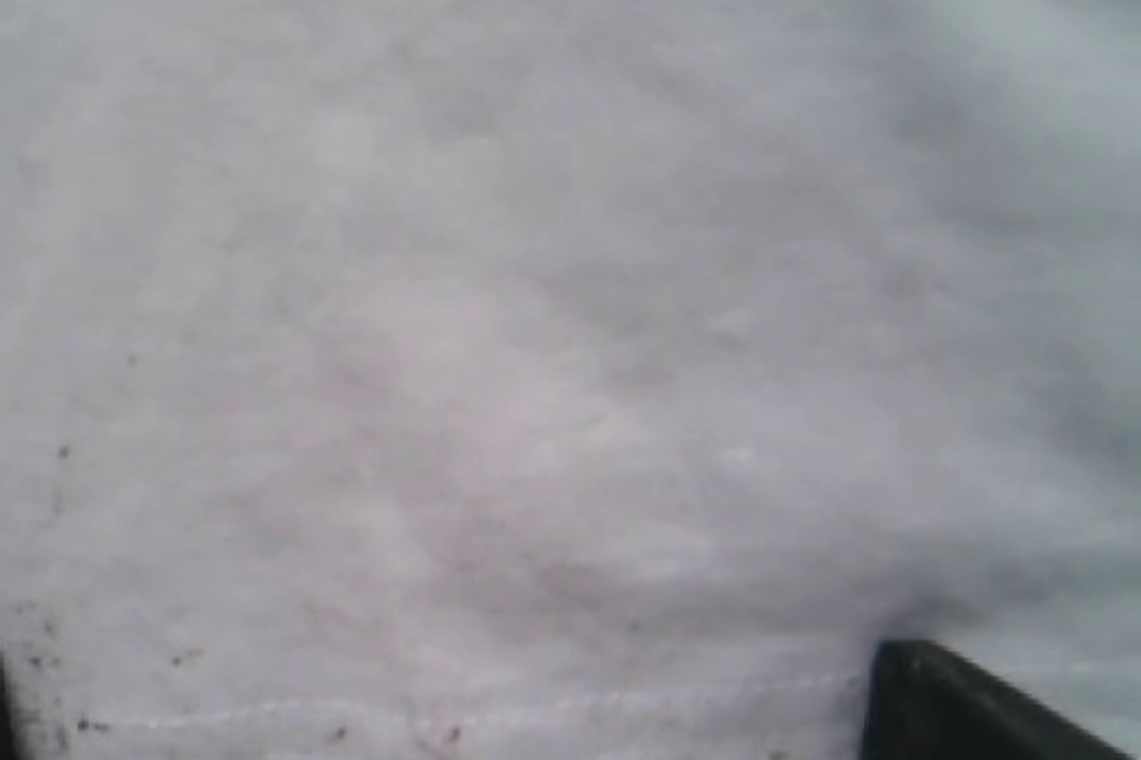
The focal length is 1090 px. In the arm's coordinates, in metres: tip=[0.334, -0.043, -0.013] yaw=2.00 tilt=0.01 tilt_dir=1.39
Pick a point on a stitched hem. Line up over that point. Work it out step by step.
Stitched hem: pixel (433, 747)
Going straight down, the gripper lands at: (442, 707)
Error right in the picture ≈ -0.001 m
Error up in the picture ≈ -0.005 m
Picture right, in the arm's axes = (cos(yaw), sin(yaw)) = (cos(2.00), sin(2.00)) = (-0.416, 0.909)
Picture up, in the arm's axes = (-sin(yaw), cos(yaw)) = (-0.909, -0.416)
Move = error right · picture right + error up · picture up = -0.001 · (-0.416, 0.909) + (-0.005) · (-0.909, -0.416) = (0.005, 0.001) m
New position = tip + move = (0.334, -0.043) + (0.005, 0.001) = (0.339, -0.042) m
Distance to move = √(0.005² + 0.001²) = 0.005 m
Lined up already (within 0.02 m)? 0.005 < 0.02, so yes
